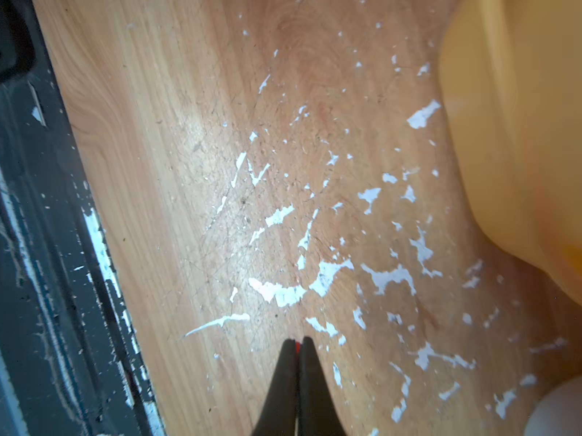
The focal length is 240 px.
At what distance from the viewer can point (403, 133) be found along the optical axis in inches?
5.77

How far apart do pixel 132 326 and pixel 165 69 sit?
174 mm

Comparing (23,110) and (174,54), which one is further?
(23,110)

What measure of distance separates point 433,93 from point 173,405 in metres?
0.271

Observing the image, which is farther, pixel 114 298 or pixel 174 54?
pixel 114 298

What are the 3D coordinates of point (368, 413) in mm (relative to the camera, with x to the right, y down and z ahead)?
(54, 125, 169)

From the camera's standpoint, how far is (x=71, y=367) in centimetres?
20.1

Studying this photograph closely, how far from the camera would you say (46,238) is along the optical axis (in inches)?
7.55

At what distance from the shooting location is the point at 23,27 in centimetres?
17.5

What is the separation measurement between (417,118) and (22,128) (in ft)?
0.914

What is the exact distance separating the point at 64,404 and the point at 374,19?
1.141 feet

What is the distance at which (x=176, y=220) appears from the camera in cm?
17.5

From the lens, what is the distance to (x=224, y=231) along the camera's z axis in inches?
6.70

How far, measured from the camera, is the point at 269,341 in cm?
17.4

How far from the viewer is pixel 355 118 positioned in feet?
0.492

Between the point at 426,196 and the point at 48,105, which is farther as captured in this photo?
the point at 48,105

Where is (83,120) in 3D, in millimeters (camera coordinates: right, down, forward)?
(-148, -65, 177)
